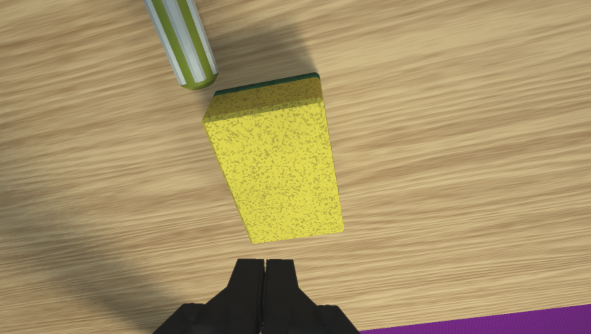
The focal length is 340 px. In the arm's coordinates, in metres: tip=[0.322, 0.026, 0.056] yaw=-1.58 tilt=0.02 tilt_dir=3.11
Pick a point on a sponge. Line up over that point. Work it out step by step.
Sponge: pixel (277, 157)
Spot straight below the gripper: (275, 173)
Error right in the image ≈ 0.001 m
Error up in the image ≈ 0.010 m
Image right, in the arm's axes = (cos(yaw), sin(yaw)) = (cos(-1.58), sin(-1.58)) = (-0.009, -1.000)
Image up, in the arm's axes = (-sin(yaw), cos(yaw)) = (1.000, -0.009)
Move = error right × image right + error up × image up = 0.001 × (-0.009, -1.000) + 0.010 × (1.000, -0.009) = (0.010, -0.001) m
Target = tip + move = (0.322, 0.026) + (0.010, -0.001) = (0.332, 0.025) m
Length of the move = √(0.010² + (-0.001)²) = 0.010 m
Lined up before the move (within 0.02 m)? 0.010 < 0.02, so yes
